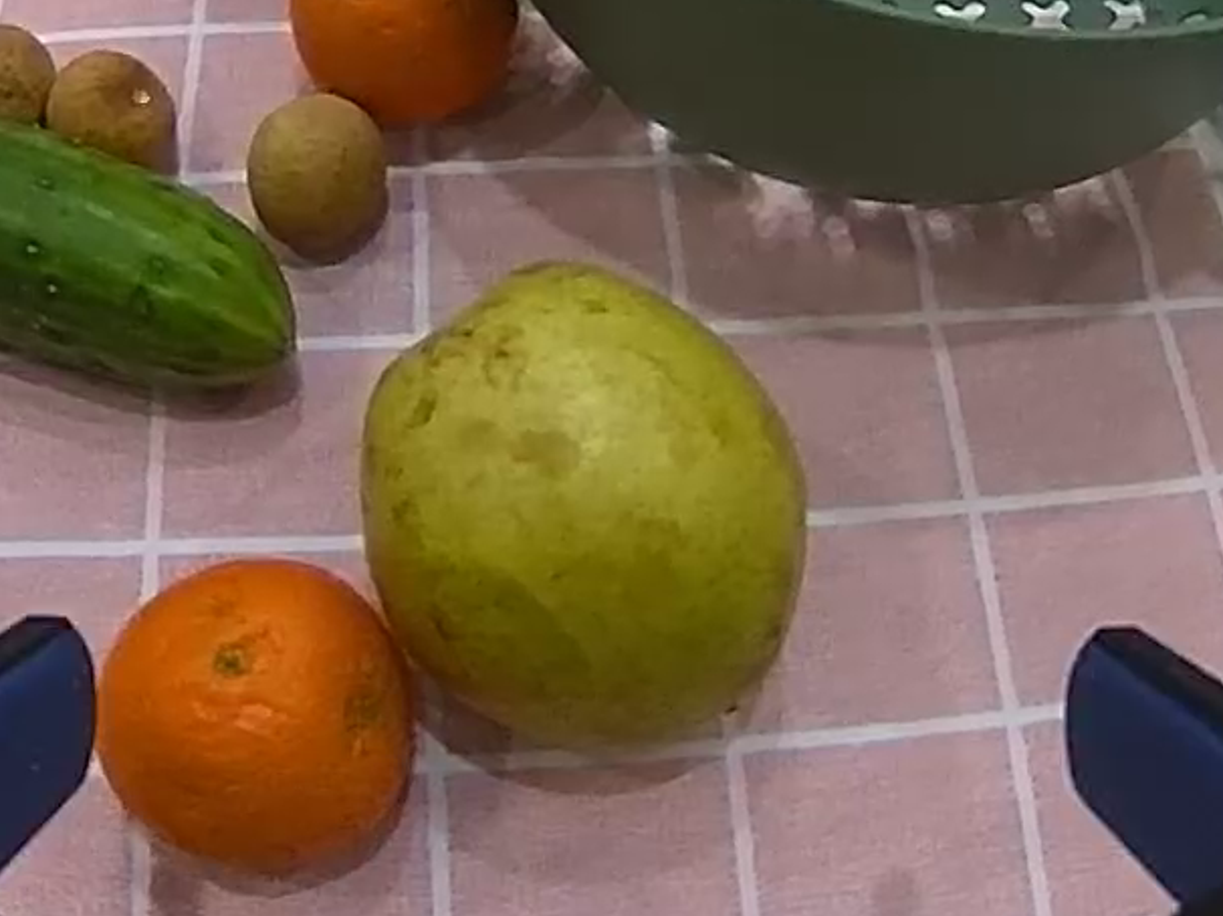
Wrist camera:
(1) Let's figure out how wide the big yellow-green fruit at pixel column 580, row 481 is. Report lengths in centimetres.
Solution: About 6.0cm.
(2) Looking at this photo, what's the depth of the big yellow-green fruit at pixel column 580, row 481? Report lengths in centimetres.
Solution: 19.0cm or so.
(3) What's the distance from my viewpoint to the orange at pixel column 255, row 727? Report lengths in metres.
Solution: Roughly 0.193m from the viewpoint.
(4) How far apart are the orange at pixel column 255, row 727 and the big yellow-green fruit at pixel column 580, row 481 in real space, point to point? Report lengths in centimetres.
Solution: ~5.6cm
